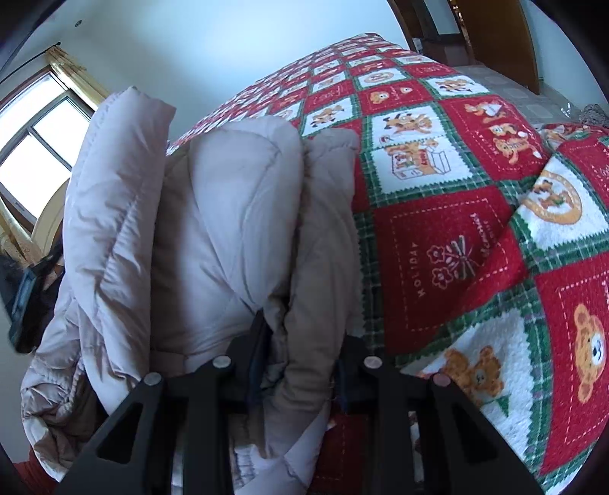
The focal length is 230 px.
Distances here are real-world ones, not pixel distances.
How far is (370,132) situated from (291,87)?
416 mm

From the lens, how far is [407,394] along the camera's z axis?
62 mm

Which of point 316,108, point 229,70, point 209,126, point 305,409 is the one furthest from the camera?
point 229,70

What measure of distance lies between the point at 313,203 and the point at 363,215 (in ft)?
0.274

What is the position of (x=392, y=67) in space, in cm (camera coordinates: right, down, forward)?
(17.0, -34.8, 29.2)

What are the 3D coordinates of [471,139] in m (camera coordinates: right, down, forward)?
(0.158, -0.109, 0.148)

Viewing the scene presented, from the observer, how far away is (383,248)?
15.3 centimetres

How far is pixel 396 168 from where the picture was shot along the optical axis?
18.0 cm

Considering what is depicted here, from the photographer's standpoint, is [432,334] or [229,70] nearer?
[432,334]

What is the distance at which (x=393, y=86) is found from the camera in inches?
10.13

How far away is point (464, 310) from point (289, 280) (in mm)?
96

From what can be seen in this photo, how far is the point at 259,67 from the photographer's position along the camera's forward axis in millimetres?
1469

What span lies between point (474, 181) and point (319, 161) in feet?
0.405

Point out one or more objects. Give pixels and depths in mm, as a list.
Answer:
- red-and-green patchwork bedspread [449, 243]: 127 mm

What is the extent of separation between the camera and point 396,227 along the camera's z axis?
155 mm

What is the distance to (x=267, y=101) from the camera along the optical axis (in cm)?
51.5

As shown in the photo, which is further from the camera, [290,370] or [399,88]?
[399,88]

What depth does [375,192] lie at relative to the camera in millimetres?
179
